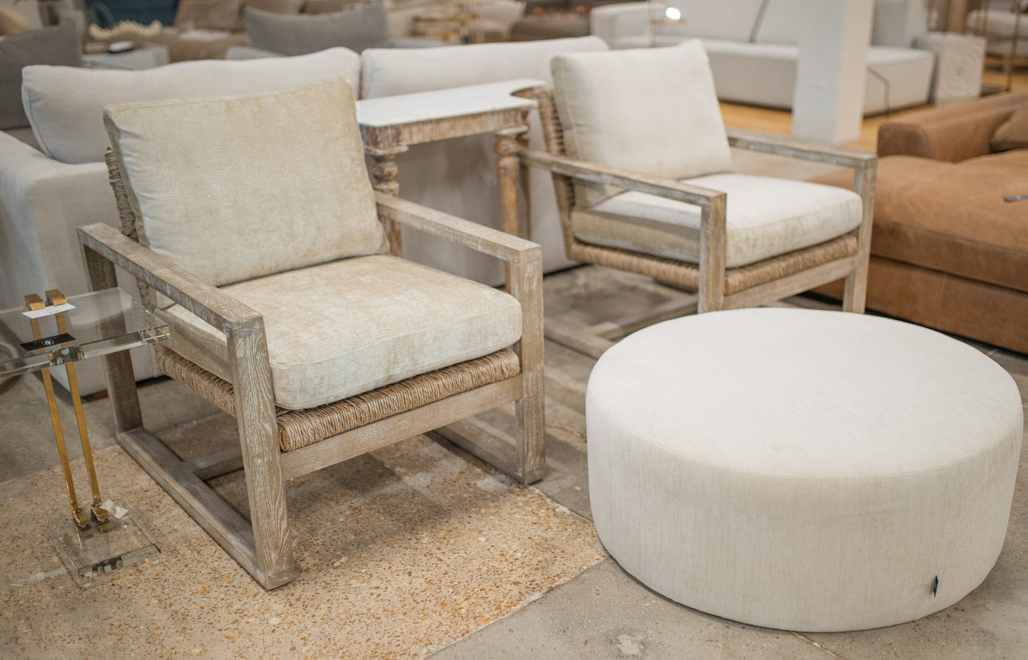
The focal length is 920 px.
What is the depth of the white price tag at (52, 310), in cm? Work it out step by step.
Endpoints: (25, 316), (73, 304)
Real span ≈ 9.0 cm
Span in the image = √((73 − 25)² + (316 − 304)²) = 49 px
Distance = focal length × real span / span in the image = 920 × 9.0 / 49 = 169.0 cm
